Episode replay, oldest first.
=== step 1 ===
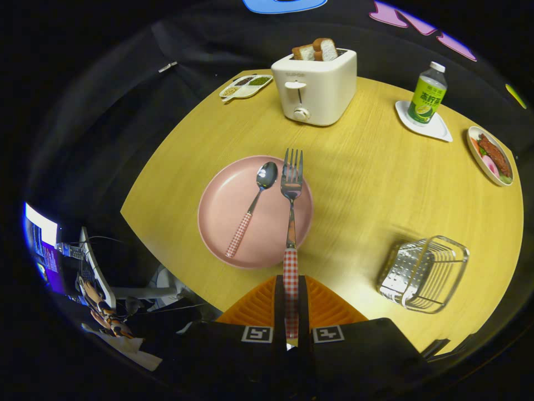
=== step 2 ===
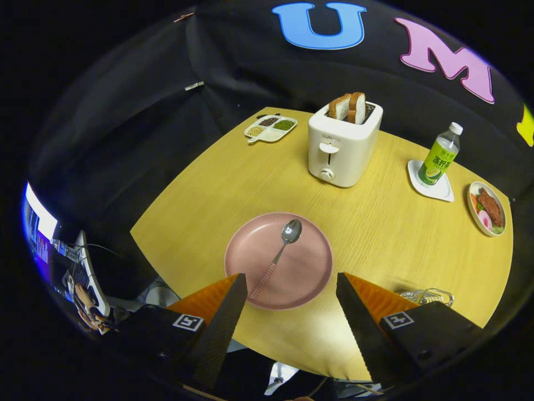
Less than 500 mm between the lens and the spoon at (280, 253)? Yes.
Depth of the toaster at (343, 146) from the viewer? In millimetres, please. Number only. 303
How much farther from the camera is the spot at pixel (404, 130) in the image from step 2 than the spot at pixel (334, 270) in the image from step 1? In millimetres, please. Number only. 253
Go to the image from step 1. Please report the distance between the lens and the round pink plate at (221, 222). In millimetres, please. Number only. 308
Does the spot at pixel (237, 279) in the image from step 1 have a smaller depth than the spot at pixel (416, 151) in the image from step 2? Yes.
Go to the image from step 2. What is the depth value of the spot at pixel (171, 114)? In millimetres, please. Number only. 803
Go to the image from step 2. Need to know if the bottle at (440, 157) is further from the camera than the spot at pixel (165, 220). No.
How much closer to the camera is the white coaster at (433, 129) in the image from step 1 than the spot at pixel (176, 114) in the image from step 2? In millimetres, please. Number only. 570
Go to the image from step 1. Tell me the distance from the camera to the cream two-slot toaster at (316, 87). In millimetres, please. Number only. 241
